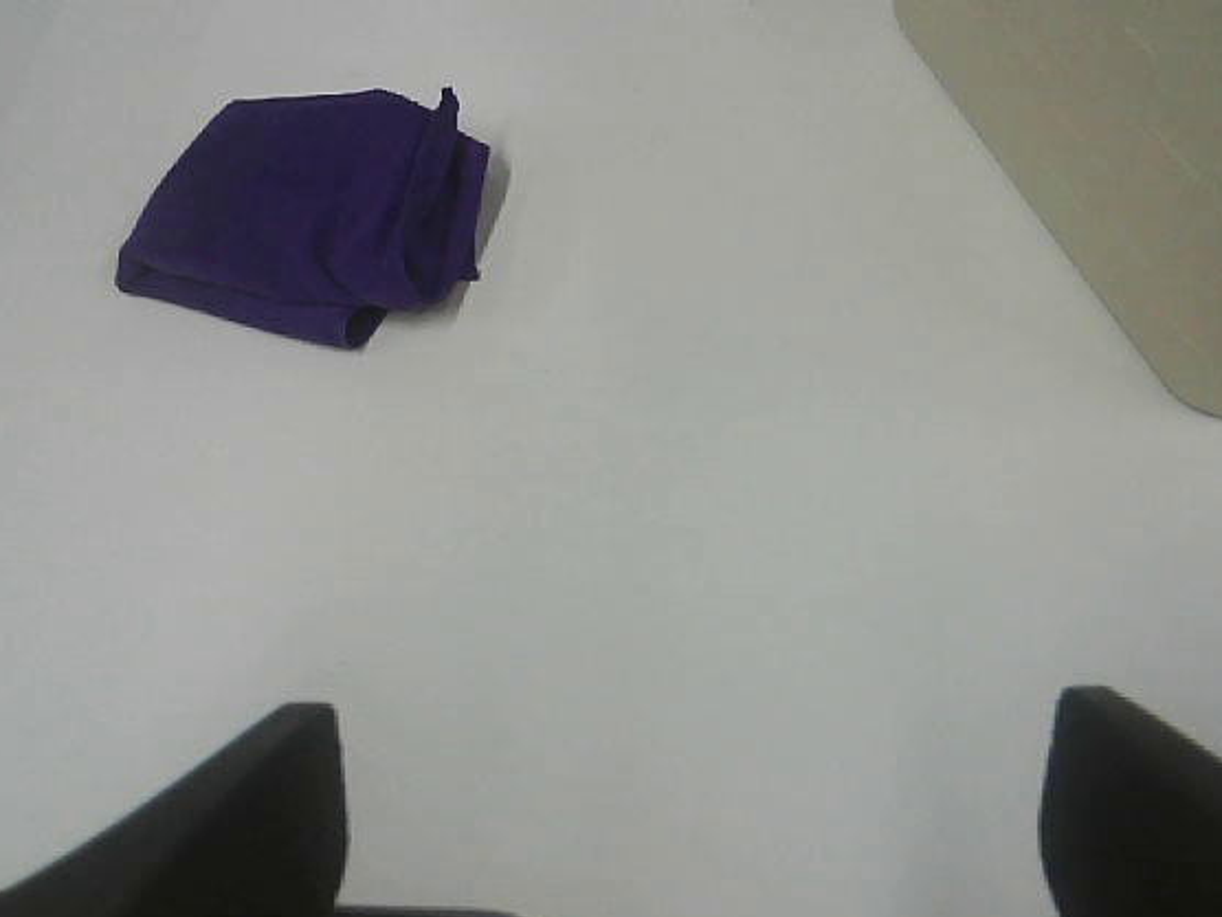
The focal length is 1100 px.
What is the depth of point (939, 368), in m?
0.483
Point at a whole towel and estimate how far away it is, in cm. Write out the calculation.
Position in the image: (308, 216)
Edges: (135, 226), (497, 214)
Span in pixels = sqrt((497 - 135)**2 + (226 - 214)**2) = 362 px
True span ~ 18.3 cm
Distance = focal length * true span / span in pixels = 1100 * 18.3 / 362 = 55.6 cm
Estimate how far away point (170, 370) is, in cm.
52.9
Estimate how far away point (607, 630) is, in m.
0.441
